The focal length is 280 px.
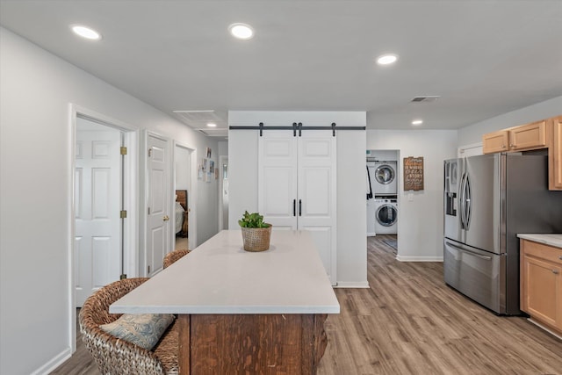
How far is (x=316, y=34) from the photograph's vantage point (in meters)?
1.86

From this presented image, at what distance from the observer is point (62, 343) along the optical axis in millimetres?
2221

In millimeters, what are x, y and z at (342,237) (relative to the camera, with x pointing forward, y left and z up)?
(3865, -850, -687)

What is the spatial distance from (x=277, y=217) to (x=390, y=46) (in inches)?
95.6

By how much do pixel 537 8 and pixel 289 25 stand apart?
1403 mm

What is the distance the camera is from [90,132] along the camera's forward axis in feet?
10.4

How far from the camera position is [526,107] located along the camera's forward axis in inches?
143

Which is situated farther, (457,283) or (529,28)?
(457,283)

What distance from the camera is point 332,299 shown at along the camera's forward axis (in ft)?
3.46

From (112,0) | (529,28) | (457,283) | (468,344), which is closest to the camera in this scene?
(112,0)

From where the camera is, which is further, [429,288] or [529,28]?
[429,288]

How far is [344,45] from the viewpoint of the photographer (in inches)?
79.3

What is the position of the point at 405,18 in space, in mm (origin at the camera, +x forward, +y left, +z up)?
(1688, -745, 1011)

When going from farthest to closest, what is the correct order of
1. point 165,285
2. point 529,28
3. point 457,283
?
1. point 457,283
2. point 529,28
3. point 165,285

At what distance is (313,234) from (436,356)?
189cm

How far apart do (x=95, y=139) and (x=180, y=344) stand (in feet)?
9.67

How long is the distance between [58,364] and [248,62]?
110 inches

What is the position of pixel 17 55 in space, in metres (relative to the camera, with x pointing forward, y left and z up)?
(1.87, 1.75, 0.87)

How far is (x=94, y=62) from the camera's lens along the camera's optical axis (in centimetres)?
232

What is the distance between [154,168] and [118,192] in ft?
1.97

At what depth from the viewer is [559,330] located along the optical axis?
2.46 metres

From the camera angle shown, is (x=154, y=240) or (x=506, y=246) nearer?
(x=506, y=246)

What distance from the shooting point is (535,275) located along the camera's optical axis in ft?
8.99
